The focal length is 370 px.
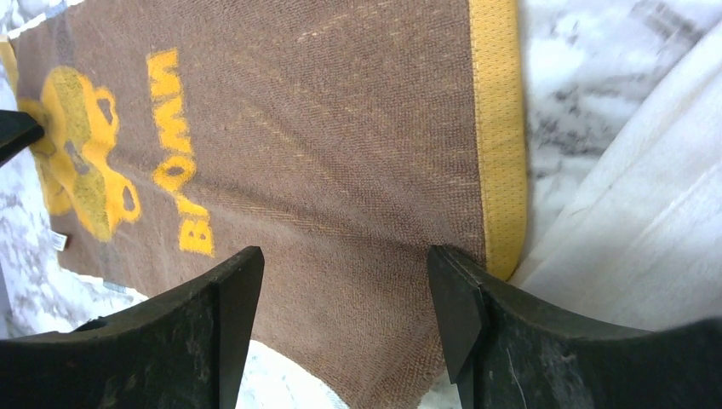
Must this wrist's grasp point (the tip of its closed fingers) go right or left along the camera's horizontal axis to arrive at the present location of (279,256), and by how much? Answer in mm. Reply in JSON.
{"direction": "left", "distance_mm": 40}

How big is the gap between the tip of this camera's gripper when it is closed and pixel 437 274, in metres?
0.037

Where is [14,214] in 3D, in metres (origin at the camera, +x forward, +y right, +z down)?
(0.494, -0.472, 0.010)

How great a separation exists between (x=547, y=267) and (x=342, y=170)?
3.62 inches

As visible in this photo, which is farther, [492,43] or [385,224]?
[385,224]

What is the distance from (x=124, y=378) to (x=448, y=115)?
12.2 centimetres

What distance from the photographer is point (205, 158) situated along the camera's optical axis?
227mm

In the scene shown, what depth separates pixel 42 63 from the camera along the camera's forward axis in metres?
0.339

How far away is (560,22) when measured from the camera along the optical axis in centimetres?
11.5

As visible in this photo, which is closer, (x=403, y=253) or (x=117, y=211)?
(x=403, y=253)

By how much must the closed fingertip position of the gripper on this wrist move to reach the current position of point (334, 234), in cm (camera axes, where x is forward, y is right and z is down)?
(2.9, -0.7, -0.5)

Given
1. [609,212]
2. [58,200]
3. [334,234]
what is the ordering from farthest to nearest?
[58,200]
[334,234]
[609,212]

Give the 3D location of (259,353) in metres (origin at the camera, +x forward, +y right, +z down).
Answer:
(0.237, -0.067, 0.094)

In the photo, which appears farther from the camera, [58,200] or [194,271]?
[58,200]

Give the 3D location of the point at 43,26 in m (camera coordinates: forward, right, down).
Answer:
(0.325, -0.285, -0.160)

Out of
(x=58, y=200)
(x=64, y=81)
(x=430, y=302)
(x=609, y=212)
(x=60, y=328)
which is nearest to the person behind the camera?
(x=609, y=212)

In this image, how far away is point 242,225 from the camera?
216mm

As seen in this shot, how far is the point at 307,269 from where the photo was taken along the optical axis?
0.633 feet

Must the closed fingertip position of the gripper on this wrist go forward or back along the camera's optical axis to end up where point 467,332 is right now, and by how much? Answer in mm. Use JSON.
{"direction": "back", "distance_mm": 49}

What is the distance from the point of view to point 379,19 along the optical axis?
0.483 ft

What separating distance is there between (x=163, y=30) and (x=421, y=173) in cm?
19.6

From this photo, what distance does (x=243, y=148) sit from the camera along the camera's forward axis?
206 mm

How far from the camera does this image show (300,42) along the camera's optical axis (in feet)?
0.563

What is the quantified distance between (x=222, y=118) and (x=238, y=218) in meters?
0.058

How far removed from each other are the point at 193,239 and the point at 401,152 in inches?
6.66

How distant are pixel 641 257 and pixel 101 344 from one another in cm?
13.9

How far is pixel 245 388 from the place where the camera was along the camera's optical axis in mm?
254
